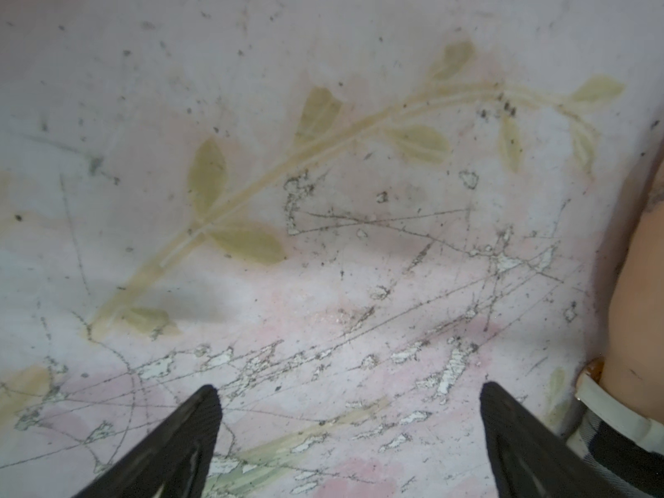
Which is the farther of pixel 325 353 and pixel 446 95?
pixel 325 353

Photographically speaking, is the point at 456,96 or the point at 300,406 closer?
the point at 456,96

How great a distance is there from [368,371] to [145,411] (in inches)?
3.99

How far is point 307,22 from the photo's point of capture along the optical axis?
0.298 ft

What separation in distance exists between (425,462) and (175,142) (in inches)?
8.31

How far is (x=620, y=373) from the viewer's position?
155mm

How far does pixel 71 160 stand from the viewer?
0.308 ft

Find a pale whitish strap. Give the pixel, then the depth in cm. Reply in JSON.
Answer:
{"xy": [616, 410], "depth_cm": 15.5}

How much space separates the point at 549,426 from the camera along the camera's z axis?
0.19 m

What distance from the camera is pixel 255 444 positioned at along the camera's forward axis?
0.479 feet

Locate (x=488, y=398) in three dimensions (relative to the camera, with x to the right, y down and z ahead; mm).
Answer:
(51, 45, 89)

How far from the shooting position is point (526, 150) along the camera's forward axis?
119 mm

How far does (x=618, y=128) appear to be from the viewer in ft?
0.40

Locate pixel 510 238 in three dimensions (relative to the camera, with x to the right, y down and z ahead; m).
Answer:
(0.088, -0.005, 0.132)

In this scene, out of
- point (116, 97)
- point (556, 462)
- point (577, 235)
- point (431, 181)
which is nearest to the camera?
point (556, 462)

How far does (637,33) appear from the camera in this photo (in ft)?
0.36

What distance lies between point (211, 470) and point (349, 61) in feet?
0.61

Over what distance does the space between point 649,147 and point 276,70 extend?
18.2 cm
